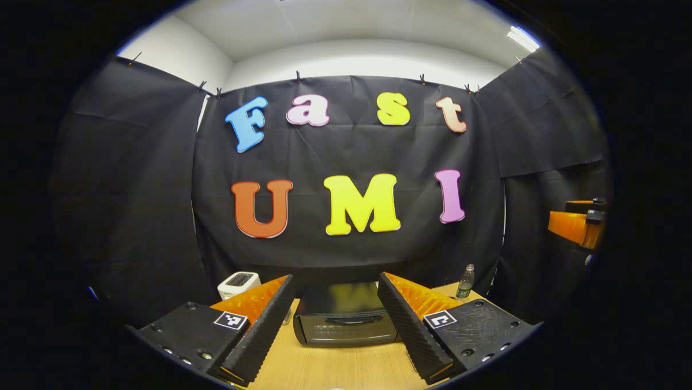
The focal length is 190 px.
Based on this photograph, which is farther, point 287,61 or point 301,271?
point 287,61

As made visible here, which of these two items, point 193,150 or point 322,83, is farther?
point 322,83

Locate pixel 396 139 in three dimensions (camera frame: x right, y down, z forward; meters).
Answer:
(0.236, -0.292, 0.800)

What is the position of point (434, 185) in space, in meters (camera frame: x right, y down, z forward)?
(0.411, -0.049, 0.779)

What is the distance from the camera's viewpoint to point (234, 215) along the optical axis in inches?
28.52

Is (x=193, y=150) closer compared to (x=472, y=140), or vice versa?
(x=193, y=150)

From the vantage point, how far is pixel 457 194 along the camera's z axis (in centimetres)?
77.0

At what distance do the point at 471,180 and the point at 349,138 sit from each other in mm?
676

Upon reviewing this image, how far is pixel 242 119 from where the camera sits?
76.2cm

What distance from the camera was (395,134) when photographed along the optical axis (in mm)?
800

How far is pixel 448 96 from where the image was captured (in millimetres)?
834

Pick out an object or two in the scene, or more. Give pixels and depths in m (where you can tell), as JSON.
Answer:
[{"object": "white toaster", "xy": [239, 283], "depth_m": 0.494}, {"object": "table", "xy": [328, 371]}, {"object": "black electric oven", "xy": [345, 322], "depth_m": 0.315}]

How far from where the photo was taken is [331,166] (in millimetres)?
780

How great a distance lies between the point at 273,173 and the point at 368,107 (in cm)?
57.7

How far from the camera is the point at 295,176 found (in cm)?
76.7

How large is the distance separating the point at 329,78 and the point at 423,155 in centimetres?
67.3

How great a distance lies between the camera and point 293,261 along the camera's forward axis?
701mm

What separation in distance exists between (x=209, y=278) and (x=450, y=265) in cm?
123.8
